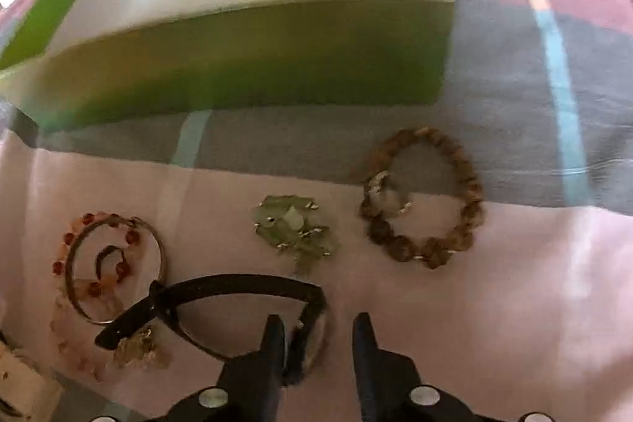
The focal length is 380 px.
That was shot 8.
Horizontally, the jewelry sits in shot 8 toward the right.
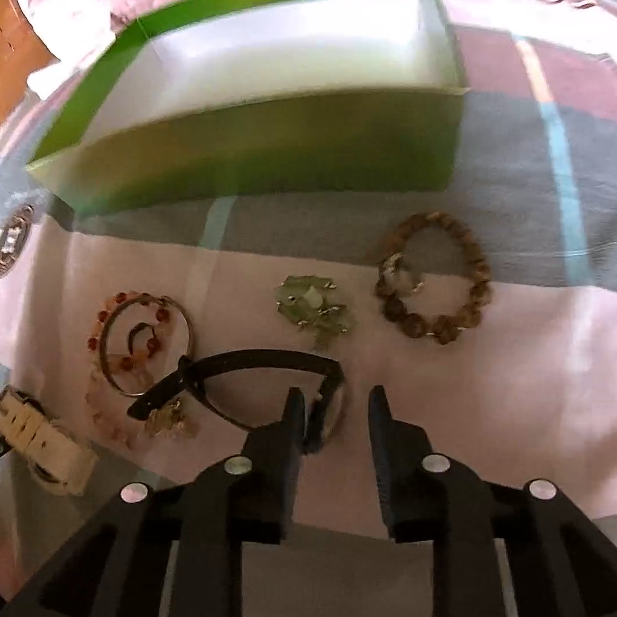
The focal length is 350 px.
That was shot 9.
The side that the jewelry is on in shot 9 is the right.
